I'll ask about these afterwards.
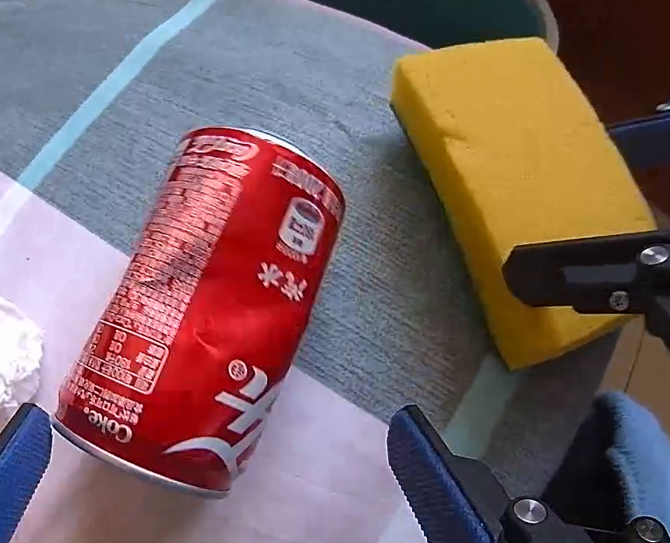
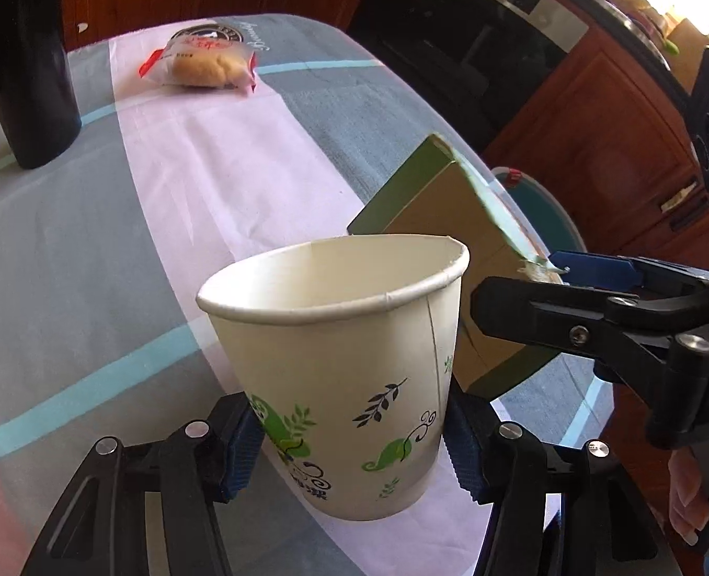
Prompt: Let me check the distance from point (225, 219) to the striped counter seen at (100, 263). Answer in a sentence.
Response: Measured in 3D, the distance from point (225, 219) to the striped counter seen at (100, 263) is 7.9 centimeters.

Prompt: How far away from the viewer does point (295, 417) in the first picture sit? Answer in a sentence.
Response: The depth of point (295, 417) in the first picture is 15.1 centimeters.

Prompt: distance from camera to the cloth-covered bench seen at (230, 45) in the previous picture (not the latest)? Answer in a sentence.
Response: Measured from the camera, the cloth-covered bench seen at (230, 45) in the previous picture (not the latest) is 21.3 centimeters away.

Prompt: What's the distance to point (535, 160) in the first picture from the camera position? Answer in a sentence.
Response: The z-distance from the camera to point (535, 160) in the first picture is 14.9 centimeters.

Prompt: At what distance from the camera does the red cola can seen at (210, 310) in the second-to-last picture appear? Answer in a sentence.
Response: The picture puts the red cola can seen at (210, 310) in the second-to-last picture at a depth of 10.9 centimeters.

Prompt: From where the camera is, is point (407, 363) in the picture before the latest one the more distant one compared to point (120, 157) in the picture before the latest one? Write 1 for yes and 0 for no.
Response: 0

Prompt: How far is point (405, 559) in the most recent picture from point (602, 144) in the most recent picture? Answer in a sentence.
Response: distance from point (405, 559) in the most recent picture to point (602, 144) in the most recent picture is roughly 70.7 centimeters

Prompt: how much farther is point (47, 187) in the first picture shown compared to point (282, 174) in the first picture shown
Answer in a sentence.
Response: Measured from the camera, point (47, 187) in the first picture shown sits behind point (282, 174) in the first picture shown by 5.8 centimeters.

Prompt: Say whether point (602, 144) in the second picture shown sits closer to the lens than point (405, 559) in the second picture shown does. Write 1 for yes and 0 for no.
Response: 0

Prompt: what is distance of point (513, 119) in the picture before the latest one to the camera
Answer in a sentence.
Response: From where the picture was taken, point (513, 119) in the picture before the latest one is about 15.4 centimeters away.

